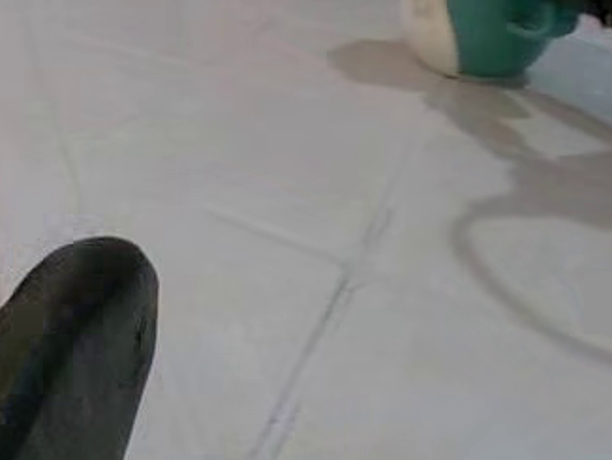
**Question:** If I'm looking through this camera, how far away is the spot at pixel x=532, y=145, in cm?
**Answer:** about 31.4 cm

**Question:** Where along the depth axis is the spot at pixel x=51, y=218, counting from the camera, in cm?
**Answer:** about 24.1 cm

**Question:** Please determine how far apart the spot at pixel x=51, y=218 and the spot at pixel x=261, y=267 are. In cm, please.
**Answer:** about 7.0 cm

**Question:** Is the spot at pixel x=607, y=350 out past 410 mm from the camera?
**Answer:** no

